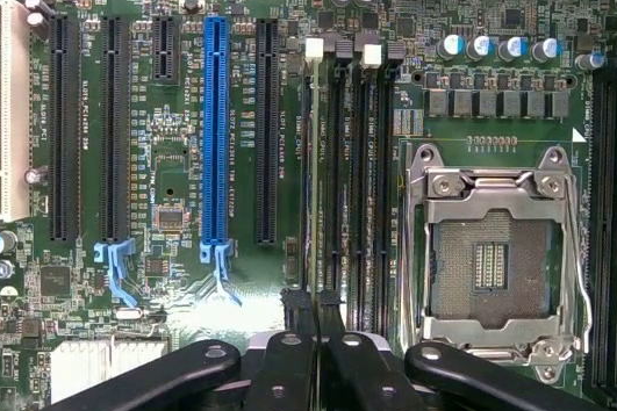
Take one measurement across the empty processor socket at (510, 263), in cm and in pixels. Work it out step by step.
True size ≈ 7.6 cm
Edge pixels: (401, 261), (581, 265)
Size in pixels = √((581 - 401)² + (265 - 261)²) = 180 px
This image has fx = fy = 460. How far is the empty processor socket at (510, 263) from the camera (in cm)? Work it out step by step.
Distance from the camera = focal length · true size / size in pixels = 460 · 7.6 / 180 = 19.4 cm
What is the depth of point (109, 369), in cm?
18.2
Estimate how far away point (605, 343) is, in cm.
19.5
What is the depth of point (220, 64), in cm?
18.1
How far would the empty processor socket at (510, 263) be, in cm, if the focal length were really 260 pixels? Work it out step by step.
Distance from the camera = focal length · true size / size in pixels = 260 · 7.6 / 180 = 11.0 cm
